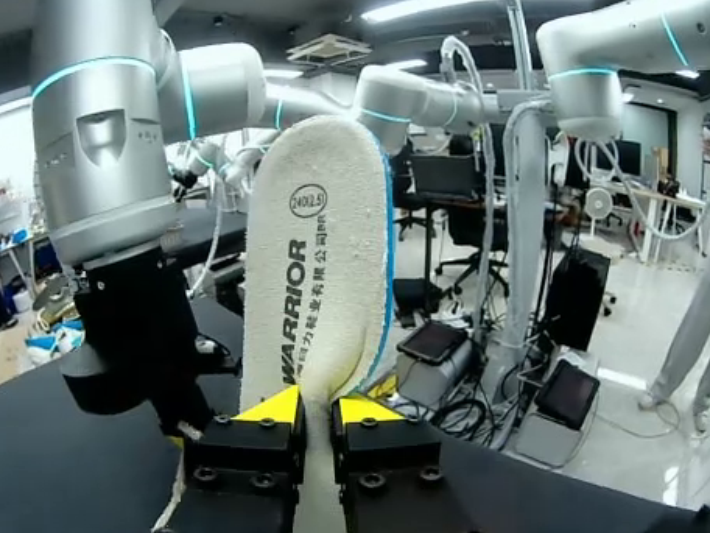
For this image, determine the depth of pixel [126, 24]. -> Approximately 5.1 inches.
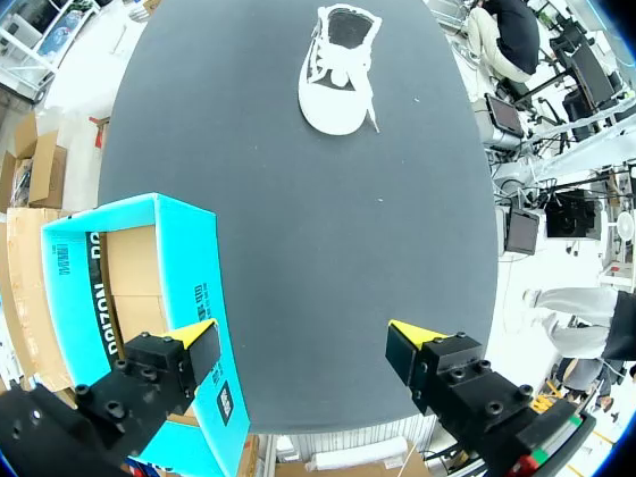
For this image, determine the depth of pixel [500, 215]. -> Approximately 33.5 inches.
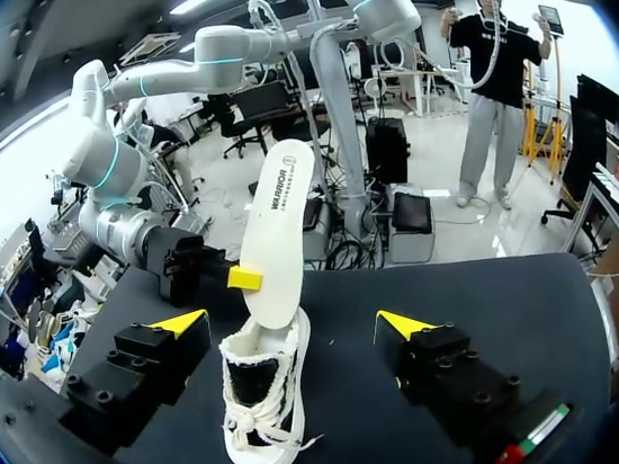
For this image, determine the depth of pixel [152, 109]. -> Approximately 145.8 inches.
